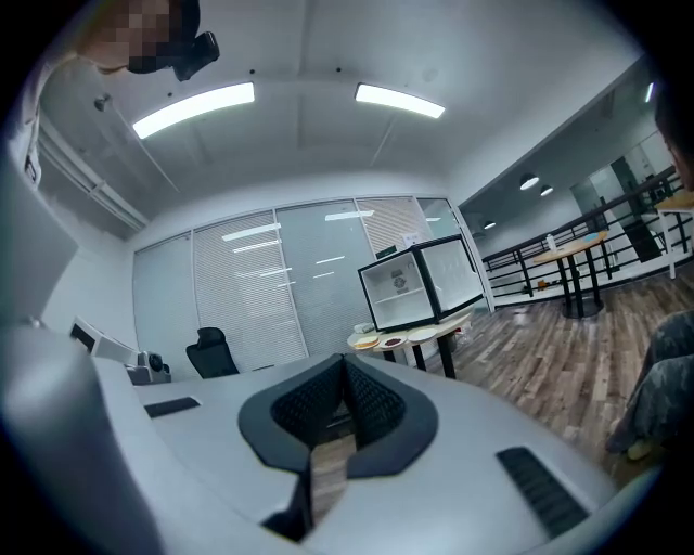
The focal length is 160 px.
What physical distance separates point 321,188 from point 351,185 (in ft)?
1.555

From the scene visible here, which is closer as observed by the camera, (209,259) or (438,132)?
(209,259)

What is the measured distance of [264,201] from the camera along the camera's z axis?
193.1 cm

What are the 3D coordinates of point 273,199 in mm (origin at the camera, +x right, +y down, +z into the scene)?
(-971, -1001, 1966)

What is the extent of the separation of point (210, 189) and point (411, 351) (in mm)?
3474

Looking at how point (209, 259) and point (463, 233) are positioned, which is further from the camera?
point (463, 233)

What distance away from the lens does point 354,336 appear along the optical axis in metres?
1.316

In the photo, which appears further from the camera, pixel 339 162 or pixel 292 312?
pixel 339 162

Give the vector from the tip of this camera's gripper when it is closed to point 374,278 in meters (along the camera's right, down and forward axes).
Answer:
(0.231, -0.030, 1.208)

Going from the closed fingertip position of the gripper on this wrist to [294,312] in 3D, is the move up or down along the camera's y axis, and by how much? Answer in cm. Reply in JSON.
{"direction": "down", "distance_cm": 35.1}

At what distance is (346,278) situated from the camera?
1.930 meters

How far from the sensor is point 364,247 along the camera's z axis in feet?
6.885

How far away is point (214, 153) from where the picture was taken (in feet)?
5.942

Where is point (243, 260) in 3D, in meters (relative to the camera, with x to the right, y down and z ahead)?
(-1.183, -0.166, 1.694)

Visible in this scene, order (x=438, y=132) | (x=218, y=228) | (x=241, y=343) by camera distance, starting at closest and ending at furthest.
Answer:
(x=241, y=343) < (x=218, y=228) < (x=438, y=132)

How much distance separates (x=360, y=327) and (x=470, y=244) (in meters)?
2.886

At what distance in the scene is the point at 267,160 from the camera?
6.861 feet

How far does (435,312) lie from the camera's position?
0.881m

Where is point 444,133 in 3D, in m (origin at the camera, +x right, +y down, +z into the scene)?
(1.766, -2.576, 2.169)

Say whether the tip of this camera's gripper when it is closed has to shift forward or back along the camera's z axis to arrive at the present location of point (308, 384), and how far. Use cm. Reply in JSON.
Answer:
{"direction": "back", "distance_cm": 3.5}

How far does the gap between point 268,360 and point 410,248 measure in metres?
1.690

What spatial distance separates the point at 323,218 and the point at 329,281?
0.846 m

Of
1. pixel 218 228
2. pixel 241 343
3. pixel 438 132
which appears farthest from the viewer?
pixel 438 132

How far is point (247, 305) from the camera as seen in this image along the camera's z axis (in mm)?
1593

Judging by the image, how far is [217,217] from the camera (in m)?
1.727

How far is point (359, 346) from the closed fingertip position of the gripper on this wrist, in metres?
0.904

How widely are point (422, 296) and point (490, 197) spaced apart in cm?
329.6
